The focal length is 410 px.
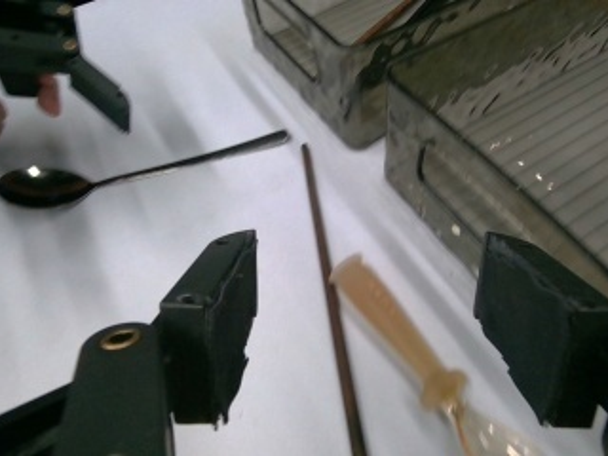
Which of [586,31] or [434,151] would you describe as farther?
[586,31]

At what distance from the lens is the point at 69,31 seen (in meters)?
0.23

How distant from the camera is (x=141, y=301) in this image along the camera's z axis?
0.23m

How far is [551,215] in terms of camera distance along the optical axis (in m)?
0.14

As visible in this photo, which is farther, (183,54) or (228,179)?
(183,54)

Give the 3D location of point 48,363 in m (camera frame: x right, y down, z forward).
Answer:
(-0.132, 0.071, 0.220)

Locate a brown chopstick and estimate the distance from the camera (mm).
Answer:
(329,285), 218 mm

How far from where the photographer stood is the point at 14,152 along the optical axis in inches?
12.18

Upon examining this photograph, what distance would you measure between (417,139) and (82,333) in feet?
0.66

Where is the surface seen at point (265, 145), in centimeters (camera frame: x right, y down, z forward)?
(-2.6, -5.6, 28.1)

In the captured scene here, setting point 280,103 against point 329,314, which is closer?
point 329,314

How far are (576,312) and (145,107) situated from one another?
1.049 ft

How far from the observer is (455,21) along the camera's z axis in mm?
217

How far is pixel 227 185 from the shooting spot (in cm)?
26.7

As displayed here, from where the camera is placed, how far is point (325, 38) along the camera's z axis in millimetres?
214

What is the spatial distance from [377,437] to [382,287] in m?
0.07

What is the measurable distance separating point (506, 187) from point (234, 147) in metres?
0.18

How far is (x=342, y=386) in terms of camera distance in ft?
0.62

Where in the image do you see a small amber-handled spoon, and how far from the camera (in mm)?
[399,337], 190 mm
